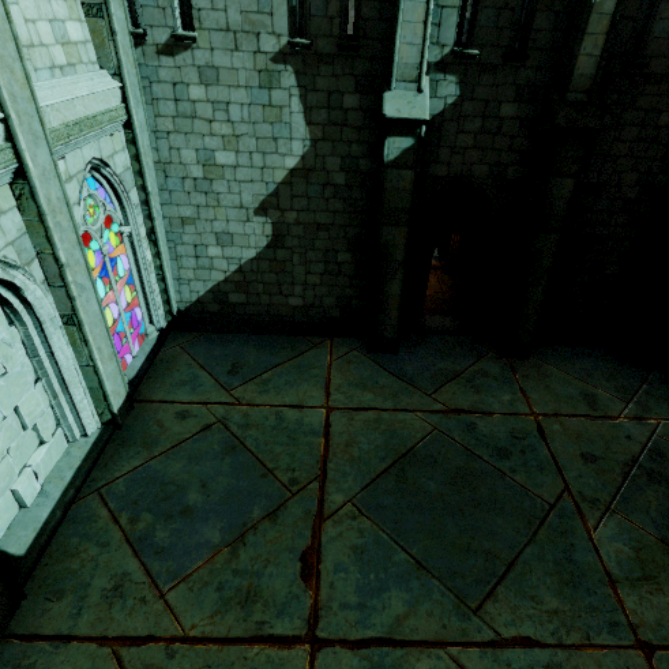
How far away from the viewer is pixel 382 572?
642 centimetres

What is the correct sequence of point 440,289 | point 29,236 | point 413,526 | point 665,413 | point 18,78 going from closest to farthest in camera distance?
1. point 18,78
2. point 29,236
3. point 413,526
4. point 665,413
5. point 440,289

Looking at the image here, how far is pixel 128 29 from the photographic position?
7715 millimetres

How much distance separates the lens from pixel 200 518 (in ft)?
23.1

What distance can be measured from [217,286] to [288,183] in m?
3.08

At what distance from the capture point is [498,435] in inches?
334

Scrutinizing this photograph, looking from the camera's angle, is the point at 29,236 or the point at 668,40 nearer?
the point at 29,236

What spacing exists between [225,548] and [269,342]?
16.3 ft

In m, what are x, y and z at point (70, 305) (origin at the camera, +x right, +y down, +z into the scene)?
(-4.03, -0.46, 6.86)

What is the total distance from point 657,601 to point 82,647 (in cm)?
763

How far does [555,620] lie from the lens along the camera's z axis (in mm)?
5935

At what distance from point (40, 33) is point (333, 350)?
7.60 metres

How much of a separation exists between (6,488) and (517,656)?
7.38 metres

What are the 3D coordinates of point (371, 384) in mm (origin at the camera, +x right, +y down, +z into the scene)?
(824, 1078, 9559)

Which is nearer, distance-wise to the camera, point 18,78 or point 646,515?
point 18,78

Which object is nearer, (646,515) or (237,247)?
(646,515)

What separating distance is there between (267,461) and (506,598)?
4227 millimetres

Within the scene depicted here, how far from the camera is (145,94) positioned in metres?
8.40

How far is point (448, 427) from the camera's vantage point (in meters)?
8.63

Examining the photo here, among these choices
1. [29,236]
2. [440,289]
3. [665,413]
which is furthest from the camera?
[440,289]

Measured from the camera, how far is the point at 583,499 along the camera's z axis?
7389 mm

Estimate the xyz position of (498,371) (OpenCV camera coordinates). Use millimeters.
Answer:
(3816, 834, 10015)

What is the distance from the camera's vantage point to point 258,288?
34.6 feet
